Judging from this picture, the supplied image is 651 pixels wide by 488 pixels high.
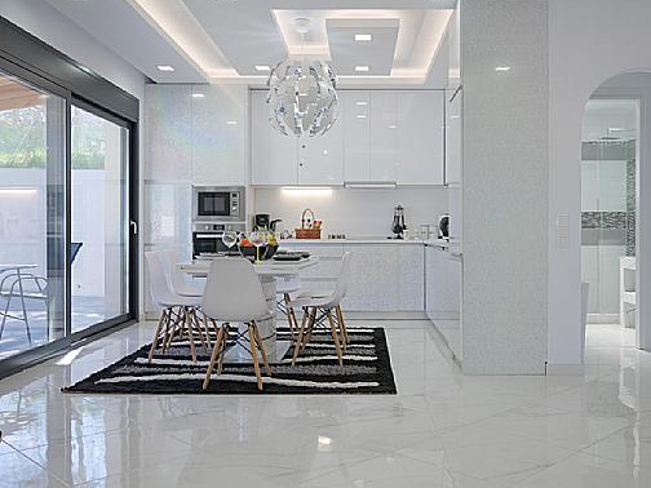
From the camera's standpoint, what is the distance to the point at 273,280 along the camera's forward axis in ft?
20.4

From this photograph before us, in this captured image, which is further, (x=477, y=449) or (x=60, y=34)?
(x=60, y=34)

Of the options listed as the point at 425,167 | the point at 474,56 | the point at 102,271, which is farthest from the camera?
the point at 425,167

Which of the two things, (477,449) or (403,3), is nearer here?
(477,449)

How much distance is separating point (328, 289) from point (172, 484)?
5808 mm

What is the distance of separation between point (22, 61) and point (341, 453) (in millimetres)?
3816

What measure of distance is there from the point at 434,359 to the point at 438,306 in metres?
1.26

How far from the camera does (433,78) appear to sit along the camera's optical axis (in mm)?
8895

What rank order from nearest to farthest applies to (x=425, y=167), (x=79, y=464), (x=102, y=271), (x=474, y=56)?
(x=79, y=464), (x=474, y=56), (x=102, y=271), (x=425, y=167)

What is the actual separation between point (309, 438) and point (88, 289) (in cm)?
422

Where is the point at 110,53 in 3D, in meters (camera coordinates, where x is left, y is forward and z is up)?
(2.04, 7.80, 1.82)

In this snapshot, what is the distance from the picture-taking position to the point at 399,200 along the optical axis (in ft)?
32.8

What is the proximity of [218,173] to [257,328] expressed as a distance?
3693mm

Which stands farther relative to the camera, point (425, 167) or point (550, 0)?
point (425, 167)

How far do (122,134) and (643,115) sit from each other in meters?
5.23

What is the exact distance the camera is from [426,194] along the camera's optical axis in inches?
393

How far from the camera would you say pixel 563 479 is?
3.30m

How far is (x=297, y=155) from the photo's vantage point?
31.5 ft

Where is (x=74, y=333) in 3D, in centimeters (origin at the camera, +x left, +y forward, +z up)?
(222, 725, -79)

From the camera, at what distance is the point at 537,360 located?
226 inches

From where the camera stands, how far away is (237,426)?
14.0 ft

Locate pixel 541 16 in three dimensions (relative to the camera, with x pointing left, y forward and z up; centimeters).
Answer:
(-155, 568, 163)

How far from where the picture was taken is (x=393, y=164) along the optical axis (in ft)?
31.4
